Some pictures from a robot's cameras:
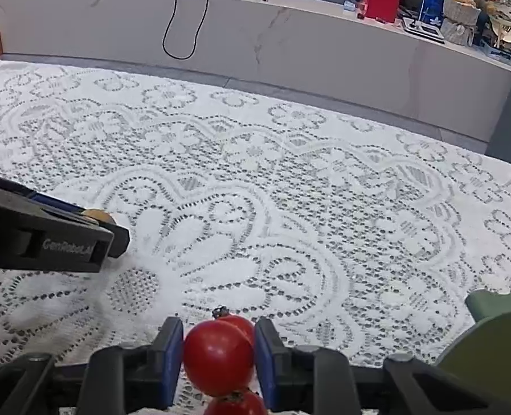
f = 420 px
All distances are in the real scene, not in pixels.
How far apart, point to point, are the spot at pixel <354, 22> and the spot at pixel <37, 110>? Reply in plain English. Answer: The spot at pixel <354, 22> and the spot at pixel <37, 110> are 1.201 m apart.
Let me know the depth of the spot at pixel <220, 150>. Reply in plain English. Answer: Looking through the camera, the spot at pixel <220, 150> is about 0.373 m away.
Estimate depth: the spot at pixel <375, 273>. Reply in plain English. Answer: The spot at pixel <375, 273> appears at a camera distance of 0.279 m.
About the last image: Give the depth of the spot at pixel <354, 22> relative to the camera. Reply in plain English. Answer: The distance between the lens and the spot at pixel <354, 22> is 1.321 m.
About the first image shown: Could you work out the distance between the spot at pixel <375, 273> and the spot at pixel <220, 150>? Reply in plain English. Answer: The segment joining the spot at pixel <375, 273> and the spot at pixel <220, 150> has a length of 0.173 m.
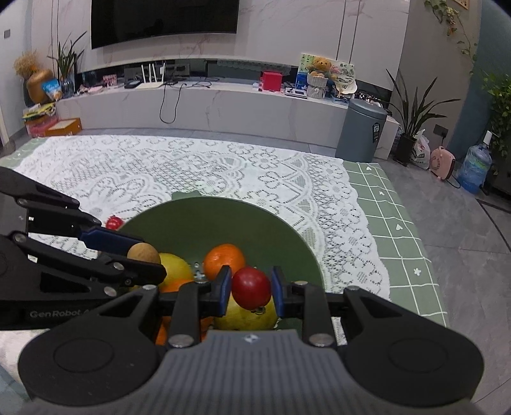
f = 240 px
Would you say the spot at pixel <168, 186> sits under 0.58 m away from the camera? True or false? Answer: true
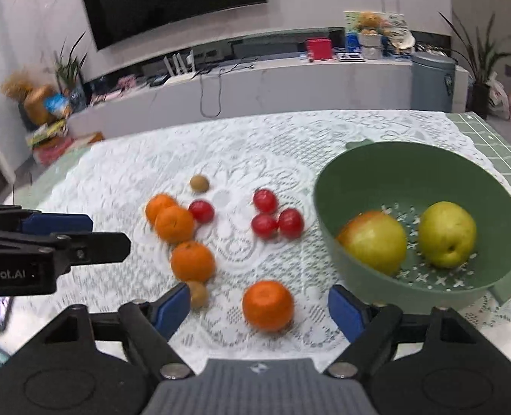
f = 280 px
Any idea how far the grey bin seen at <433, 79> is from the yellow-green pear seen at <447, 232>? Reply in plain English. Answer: The actual distance between the grey bin seen at <433, 79> and the yellow-green pear seen at <447, 232> is close to 1.343 m.
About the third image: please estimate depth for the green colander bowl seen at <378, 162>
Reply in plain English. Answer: Measured from the camera, the green colander bowl seen at <378, 162> is 0.289 m away.
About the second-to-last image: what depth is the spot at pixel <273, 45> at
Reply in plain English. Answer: The distance from the camera to the spot at pixel <273, 45> is 1.358 m.
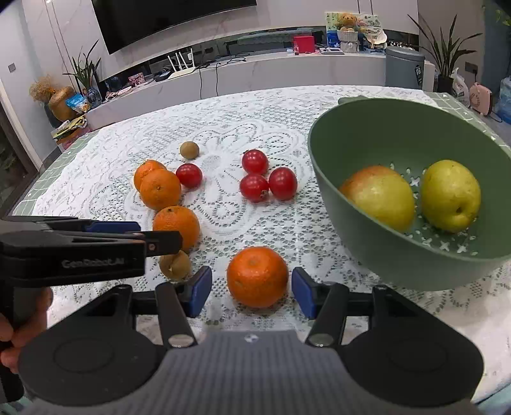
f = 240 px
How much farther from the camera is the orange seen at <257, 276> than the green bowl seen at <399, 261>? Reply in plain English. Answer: Taking the green bowl seen at <399, 261> as the reference, the orange seen at <257, 276> is farther away by 0.042 m.
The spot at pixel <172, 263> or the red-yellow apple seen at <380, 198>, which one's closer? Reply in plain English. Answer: Comparing the red-yellow apple seen at <380, 198> with the spot at pixel <172, 263>, the nearer to the camera is the red-yellow apple seen at <380, 198>.
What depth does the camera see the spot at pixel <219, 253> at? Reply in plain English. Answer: The z-distance from the camera to the spot at pixel <219, 253> is 0.211 m.
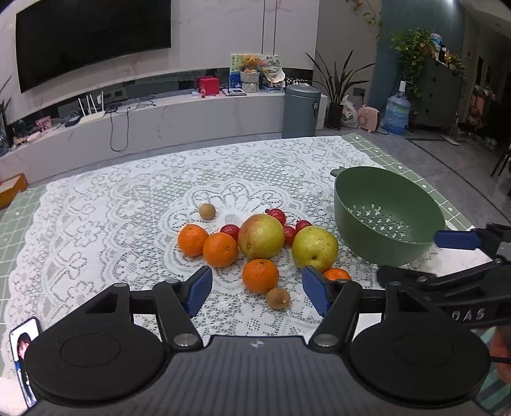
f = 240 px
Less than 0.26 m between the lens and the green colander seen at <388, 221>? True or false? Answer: false
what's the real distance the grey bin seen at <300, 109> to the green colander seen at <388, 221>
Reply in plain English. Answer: Between the grey bin seen at <300, 109> and the green colander seen at <388, 221>, the distance is 1.302 m.
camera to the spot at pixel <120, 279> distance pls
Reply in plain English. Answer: From the lens, the spot at pixel <120, 279> is about 0.290 m away.
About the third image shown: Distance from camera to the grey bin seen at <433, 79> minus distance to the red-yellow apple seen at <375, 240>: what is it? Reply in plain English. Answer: With the red-yellow apple seen at <375, 240> set to zero depth, the grey bin seen at <433, 79> sits at 0.901 m.
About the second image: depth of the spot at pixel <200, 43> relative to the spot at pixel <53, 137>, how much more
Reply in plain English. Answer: Subtracting the depth of the spot at pixel <53, 137> from that of the spot at pixel <200, 43> gives 0.809 m.
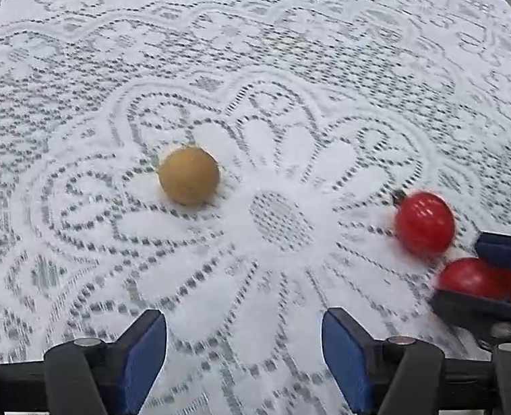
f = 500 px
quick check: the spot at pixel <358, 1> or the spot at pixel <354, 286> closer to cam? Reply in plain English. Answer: Weighing the spot at pixel <358, 1> against the spot at pixel <354, 286> for camera distance, the nearer is the spot at pixel <354, 286>.
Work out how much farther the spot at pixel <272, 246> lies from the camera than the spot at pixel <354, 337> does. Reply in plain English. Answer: Relative to the spot at pixel <354, 337>, the spot at pixel <272, 246> is further back by 0.108 m.
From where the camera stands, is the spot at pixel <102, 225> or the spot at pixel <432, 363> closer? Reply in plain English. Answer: Measured from the camera, the closer of the spot at pixel <102, 225> and the spot at pixel <432, 363> is the spot at pixel <432, 363>.
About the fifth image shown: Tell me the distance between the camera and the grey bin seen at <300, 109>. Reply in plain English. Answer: The distance from the camera to the grey bin seen at <300, 109> is 1.495 m.
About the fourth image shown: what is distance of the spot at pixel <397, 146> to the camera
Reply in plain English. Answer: The z-distance from the camera to the spot at pixel <397, 146> is 0.219 m.
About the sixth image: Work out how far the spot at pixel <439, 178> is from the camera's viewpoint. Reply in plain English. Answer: The camera is separated from the spot at pixel <439, 178> by 0.284 m.
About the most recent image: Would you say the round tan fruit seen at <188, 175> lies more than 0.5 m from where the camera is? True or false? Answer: false
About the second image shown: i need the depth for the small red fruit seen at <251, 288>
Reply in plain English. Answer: Looking through the camera, the small red fruit seen at <251, 288> is about 0.140 m away.
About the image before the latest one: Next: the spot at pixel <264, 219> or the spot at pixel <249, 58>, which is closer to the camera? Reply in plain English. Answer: Of the spot at pixel <264, 219> and the spot at pixel <249, 58>, the one in front from the camera's view is the spot at pixel <264, 219>.
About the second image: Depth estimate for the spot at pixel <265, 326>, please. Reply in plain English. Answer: The distance between the lens and the spot at pixel <265, 326> is 0.187 m.
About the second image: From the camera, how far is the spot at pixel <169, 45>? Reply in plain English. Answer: The image puts the spot at pixel <169, 45> at a depth of 1.378 m.
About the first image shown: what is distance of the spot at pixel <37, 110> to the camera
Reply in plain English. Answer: From where the picture was taken, the spot at pixel <37, 110> is about 0.400 m away.
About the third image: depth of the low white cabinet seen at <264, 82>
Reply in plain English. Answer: The camera depth at the low white cabinet seen at <264, 82> is 1.525 m.
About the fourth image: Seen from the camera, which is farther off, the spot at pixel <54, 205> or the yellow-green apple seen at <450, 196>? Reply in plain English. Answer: From the camera's viewpoint, the farther of the spot at pixel <54, 205> and the yellow-green apple seen at <450, 196> is the spot at pixel <54, 205>.
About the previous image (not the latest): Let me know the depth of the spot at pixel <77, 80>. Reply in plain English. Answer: The distance between the lens and the spot at pixel <77, 80> is 1.150 m.
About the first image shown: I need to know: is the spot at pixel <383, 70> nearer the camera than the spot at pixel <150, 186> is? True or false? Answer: false
